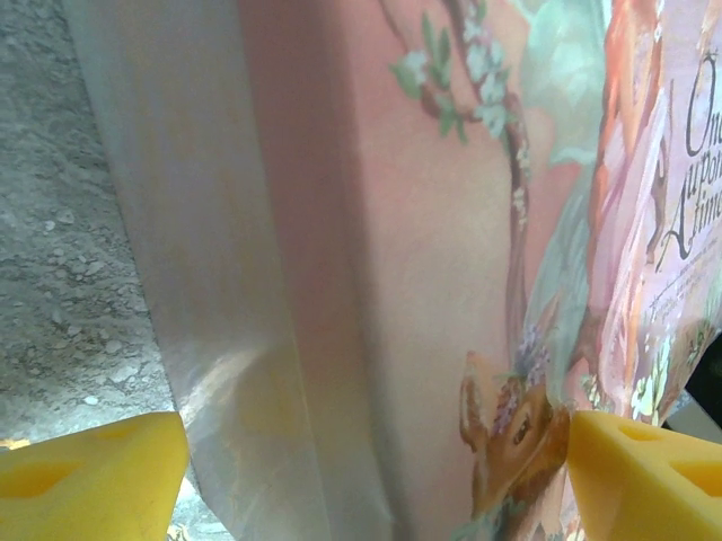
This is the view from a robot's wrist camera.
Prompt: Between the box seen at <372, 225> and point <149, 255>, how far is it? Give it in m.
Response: Around 0.07 m.

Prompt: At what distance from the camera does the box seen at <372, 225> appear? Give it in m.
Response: Around 0.04 m.

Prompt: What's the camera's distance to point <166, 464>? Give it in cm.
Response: Around 9 cm.

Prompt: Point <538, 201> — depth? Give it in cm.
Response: Around 6 cm.

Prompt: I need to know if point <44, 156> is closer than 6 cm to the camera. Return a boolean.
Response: False

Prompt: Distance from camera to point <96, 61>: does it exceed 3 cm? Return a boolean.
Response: True

